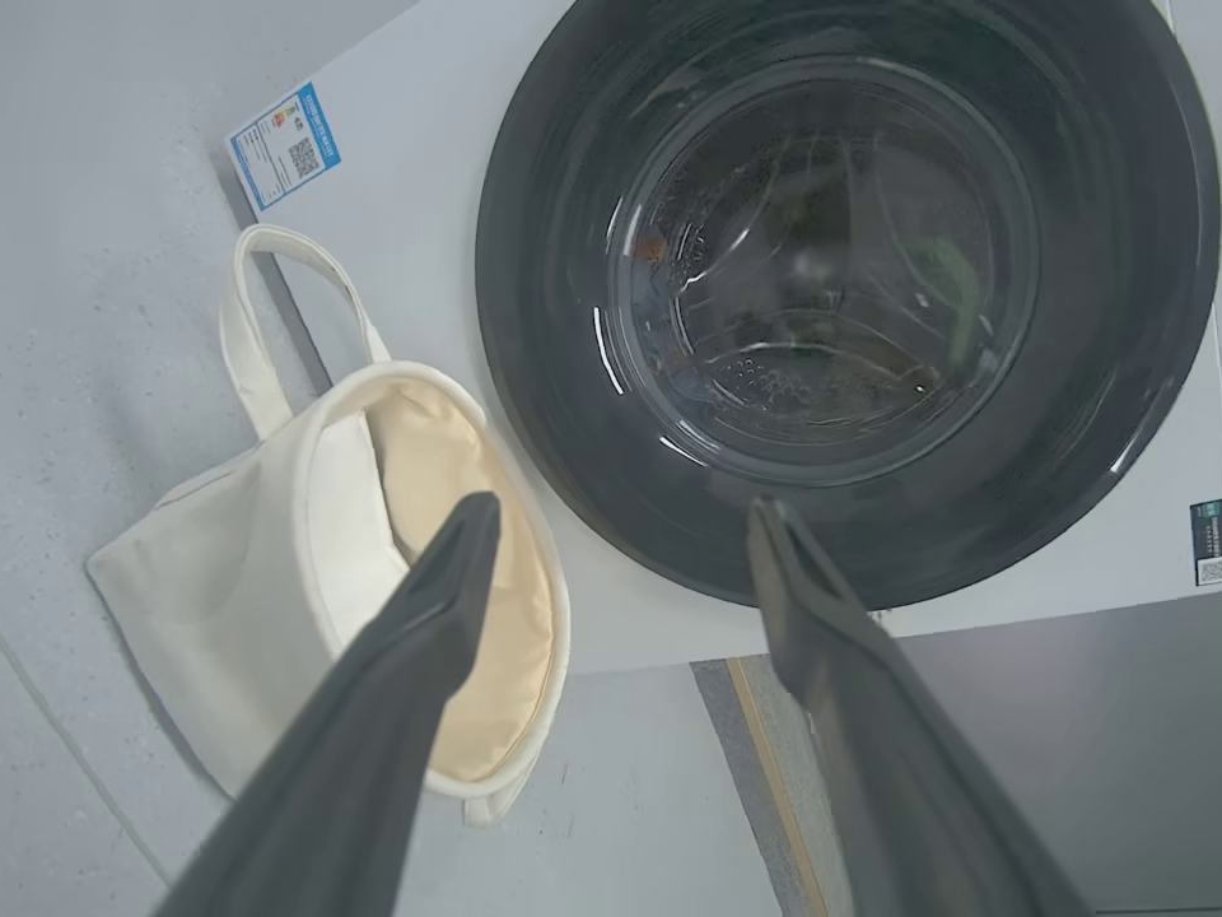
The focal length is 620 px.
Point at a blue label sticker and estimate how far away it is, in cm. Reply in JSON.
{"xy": [283, 148], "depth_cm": 50.8}
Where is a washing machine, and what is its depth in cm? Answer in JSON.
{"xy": [950, 269], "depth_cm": 42.6}
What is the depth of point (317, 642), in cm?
30.1
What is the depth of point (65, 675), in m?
0.398
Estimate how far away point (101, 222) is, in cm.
48.8
